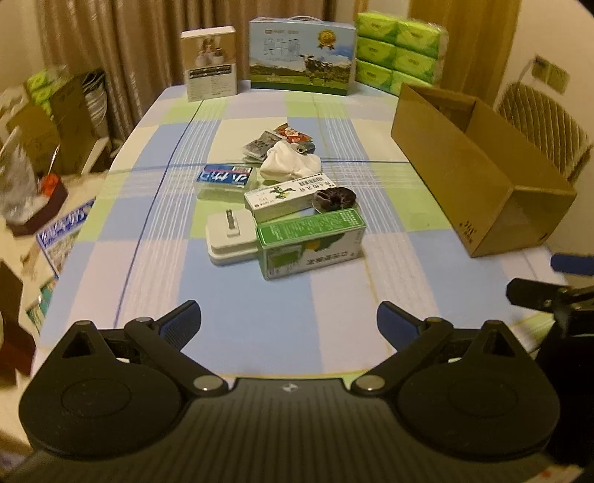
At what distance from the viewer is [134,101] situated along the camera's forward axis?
1.398m

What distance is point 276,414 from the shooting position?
0.165 feet

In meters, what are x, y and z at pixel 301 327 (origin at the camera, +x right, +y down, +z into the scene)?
(0.012, 0.095, 0.277)

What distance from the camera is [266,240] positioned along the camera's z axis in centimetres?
27.9

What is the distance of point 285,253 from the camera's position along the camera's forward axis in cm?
29.0

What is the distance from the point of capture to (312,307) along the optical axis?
0.294 metres

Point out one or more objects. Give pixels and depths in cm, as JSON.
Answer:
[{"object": "desk", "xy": [260, 316], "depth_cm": 28.5}, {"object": "green carton", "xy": [311, 242], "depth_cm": 29.0}, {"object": "worktop", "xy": [238, 297], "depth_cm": 29.8}]

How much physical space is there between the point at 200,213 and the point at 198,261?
0.284ft

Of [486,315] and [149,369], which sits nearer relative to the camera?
[149,369]

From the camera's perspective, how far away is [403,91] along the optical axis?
18.39 inches

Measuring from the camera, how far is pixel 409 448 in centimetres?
3.8

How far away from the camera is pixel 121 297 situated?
28.4 centimetres

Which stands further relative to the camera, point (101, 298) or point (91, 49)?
point (91, 49)

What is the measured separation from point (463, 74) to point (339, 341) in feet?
3.499

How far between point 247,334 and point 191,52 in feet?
2.147

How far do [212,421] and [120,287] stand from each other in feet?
1.029

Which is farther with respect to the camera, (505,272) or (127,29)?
(127,29)

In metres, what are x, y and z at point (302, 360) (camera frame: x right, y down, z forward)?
(0.012, 0.122, 0.254)
